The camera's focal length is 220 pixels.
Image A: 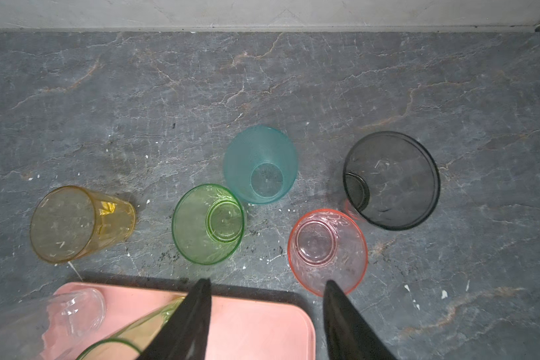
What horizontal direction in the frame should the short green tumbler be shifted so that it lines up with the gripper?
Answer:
right
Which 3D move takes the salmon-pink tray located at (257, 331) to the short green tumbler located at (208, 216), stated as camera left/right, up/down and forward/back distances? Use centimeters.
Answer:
left by 7.5 centimeters, up by 13.8 centimeters and forward by 3.5 centimeters
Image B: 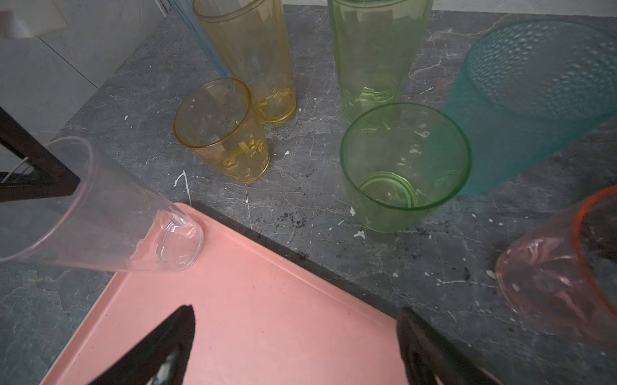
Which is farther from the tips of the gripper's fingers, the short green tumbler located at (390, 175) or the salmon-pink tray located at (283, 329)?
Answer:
the short green tumbler
